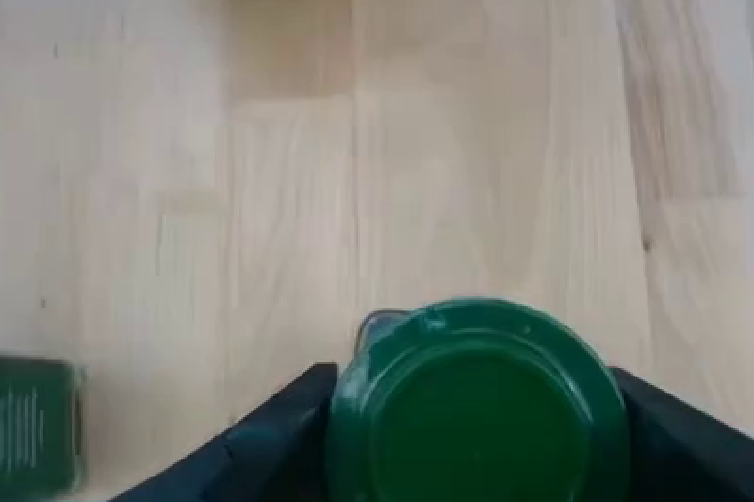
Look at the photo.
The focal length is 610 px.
the green-lidded jar located at (477, 453) fingertip range (inches): 1
